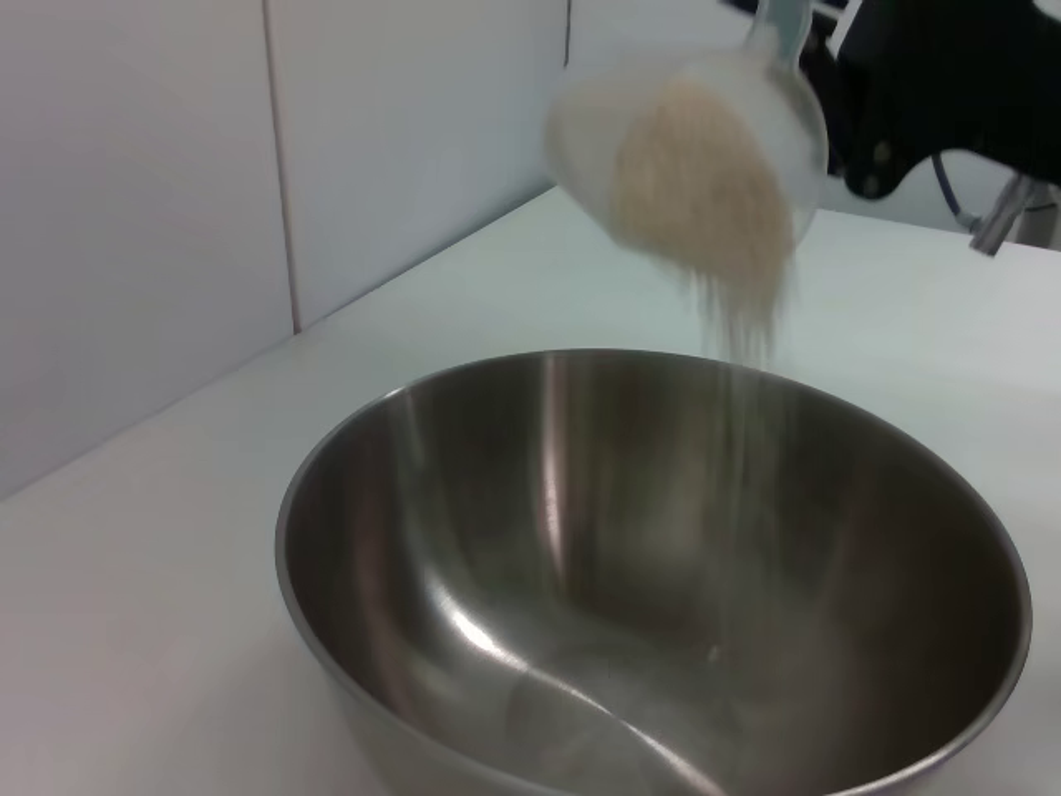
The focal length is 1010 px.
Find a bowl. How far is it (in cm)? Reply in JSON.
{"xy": [647, 564], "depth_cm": 40.9}
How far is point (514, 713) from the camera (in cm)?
35.1
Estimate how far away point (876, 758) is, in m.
0.32
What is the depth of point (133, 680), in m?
0.36
